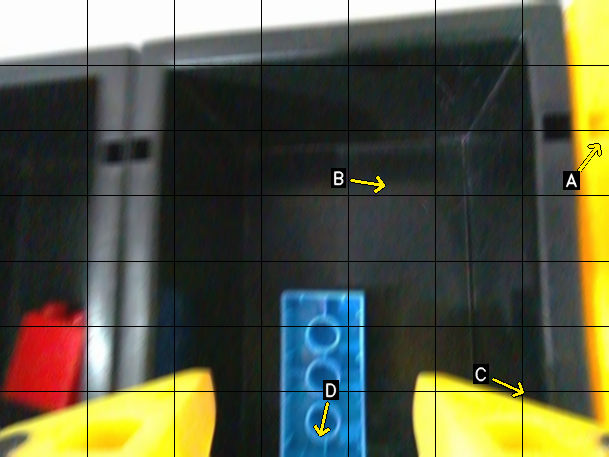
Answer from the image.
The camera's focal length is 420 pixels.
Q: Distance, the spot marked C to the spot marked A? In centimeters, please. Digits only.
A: 6.9
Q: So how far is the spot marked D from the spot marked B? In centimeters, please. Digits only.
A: 10.4
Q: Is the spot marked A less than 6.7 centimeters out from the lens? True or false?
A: false
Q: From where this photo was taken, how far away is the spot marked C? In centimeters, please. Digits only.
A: 11.5
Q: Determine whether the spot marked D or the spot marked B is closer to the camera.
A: spot marked D
